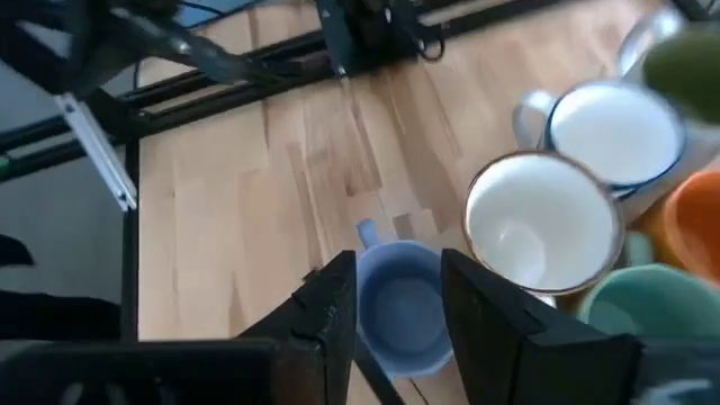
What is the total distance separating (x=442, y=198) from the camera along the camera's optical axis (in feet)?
1.345

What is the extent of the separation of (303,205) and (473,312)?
1.217 ft

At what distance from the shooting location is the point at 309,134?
471mm

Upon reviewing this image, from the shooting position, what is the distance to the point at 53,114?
53.3cm

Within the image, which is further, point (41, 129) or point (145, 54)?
point (41, 129)

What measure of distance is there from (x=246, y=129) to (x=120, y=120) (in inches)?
6.68

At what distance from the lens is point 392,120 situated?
1.500 ft

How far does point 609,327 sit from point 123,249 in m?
0.532

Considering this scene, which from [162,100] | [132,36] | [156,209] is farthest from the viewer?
[162,100]

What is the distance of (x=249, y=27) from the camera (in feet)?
1.825

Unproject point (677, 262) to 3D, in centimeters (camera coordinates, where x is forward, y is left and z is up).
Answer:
(22.6, -19.6, -3.7)

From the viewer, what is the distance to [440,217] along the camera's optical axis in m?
0.403

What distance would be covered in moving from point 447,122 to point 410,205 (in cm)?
11.6

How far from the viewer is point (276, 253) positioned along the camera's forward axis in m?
0.421

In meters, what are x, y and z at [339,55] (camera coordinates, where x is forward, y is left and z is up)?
(0.467, 0.033, 0.190)

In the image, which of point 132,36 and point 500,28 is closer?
point 132,36

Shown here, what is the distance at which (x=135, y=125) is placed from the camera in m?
0.501
